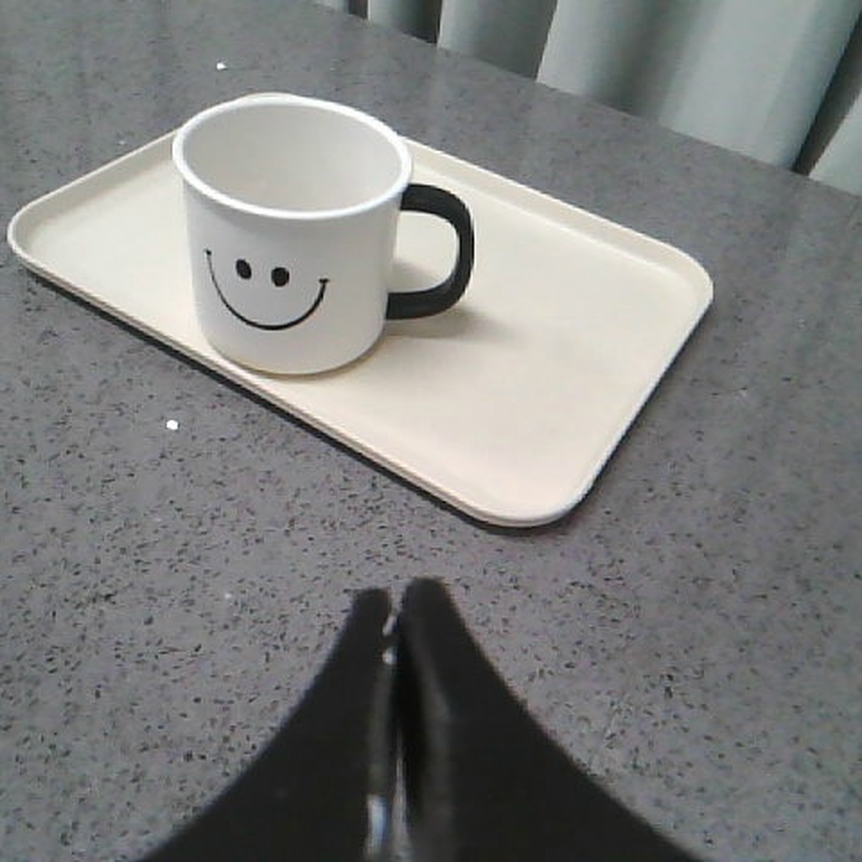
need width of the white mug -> 0.113 metres.
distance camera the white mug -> 0.405 metres.
